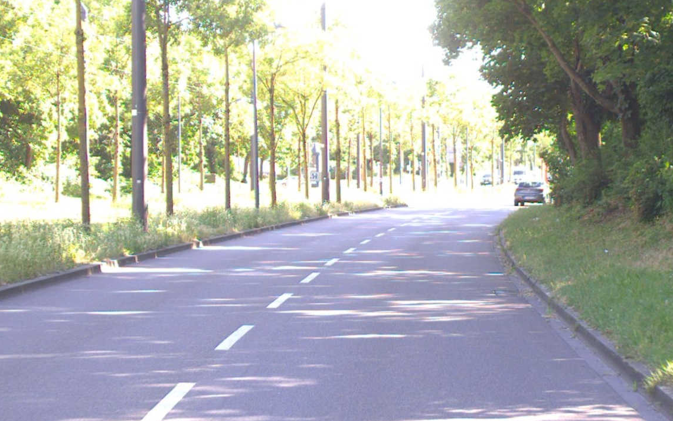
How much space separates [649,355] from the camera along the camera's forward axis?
15629 mm

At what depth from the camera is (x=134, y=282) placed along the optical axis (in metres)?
28.4

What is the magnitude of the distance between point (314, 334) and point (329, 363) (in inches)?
117

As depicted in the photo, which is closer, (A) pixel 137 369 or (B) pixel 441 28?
(A) pixel 137 369

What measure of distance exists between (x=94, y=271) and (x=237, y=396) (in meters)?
16.0

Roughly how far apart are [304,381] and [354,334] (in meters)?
4.67

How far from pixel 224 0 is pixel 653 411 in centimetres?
3645

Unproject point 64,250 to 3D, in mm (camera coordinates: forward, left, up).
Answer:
(29173, 3906, -570)

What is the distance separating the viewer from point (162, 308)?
2326 cm

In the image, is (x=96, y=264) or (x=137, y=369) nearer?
(x=137, y=369)

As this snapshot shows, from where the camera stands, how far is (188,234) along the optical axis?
42844 mm

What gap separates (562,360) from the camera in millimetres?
17022

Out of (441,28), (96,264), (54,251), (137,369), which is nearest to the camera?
(137,369)

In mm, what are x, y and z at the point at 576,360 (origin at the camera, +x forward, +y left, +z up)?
(17029, -2025, -1258)

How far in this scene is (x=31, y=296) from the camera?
2540cm

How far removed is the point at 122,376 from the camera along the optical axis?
15465 mm

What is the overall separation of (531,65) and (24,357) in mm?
36611

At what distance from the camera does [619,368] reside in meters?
16.5

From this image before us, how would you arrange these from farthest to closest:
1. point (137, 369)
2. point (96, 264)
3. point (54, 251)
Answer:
point (96, 264)
point (54, 251)
point (137, 369)

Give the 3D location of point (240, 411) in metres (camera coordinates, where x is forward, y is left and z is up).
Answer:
(13.22, 0.63, -1.30)

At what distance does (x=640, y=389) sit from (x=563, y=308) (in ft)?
30.3

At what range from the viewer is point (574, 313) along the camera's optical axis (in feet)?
73.9
